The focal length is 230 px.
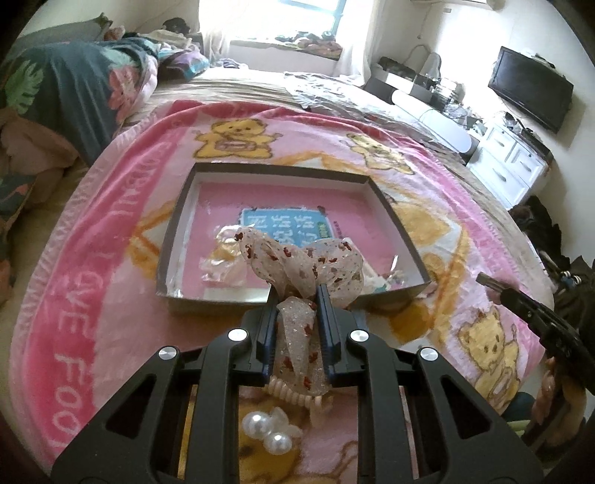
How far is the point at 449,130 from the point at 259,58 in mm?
2149

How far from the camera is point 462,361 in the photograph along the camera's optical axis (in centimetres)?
21.0

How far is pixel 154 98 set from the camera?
24.98 inches

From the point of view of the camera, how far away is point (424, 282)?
255 millimetres

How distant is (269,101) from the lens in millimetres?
758

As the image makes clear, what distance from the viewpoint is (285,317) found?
9.6 cm

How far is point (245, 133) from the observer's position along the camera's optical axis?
493mm

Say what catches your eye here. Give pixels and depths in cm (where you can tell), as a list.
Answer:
- pink bear-print blanket [93,298]
- TV [527,87]
- clear bag [219,268]
- shallow dark-rimmed box [174,238]: 23.4 cm
- blue label [282,227]: 30.5 cm
- floral quilt [67,97]

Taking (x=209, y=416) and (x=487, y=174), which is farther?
(x=487, y=174)

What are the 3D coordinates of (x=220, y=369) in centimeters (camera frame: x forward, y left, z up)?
(5.8, 2.3, -4.0)

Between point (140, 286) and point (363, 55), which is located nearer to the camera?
point (140, 286)

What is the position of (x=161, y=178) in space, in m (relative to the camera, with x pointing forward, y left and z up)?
(0.337, 0.233, 0.102)

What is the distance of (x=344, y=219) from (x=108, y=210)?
0.374 metres

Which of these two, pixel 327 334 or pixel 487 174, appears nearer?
pixel 327 334

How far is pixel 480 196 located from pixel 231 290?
0.873 m

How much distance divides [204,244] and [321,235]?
0.505 feet

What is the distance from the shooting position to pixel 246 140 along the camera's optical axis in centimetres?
47.1

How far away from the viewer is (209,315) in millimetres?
202
